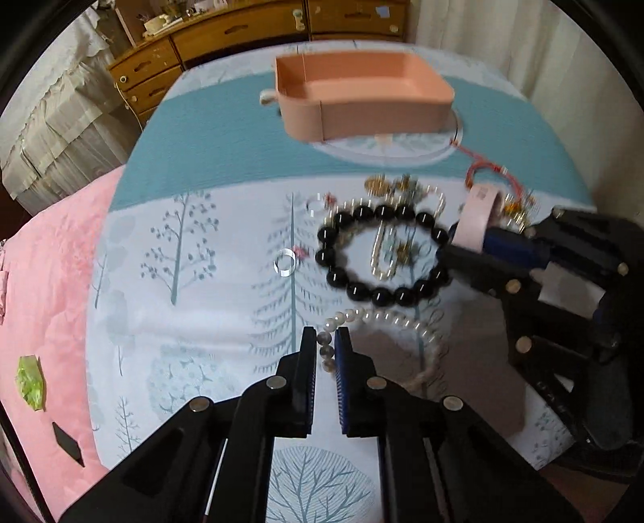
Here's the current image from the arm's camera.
Query: Between the point at (244, 353) and the point at (449, 124), which is further from where the shot was taken?
Result: The point at (449, 124)
Query: Between the point at (203, 213) and the point at (505, 312), which is further from where the shot was taken?
Result: The point at (203, 213)
Query: Between the point at (153, 423) and the point at (508, 272), which is further from where the shot was taken?
Result: The point at (153, 423)
Query: how far is it the point at (244, 353) to the point at (153, 423)
Result: 115mm
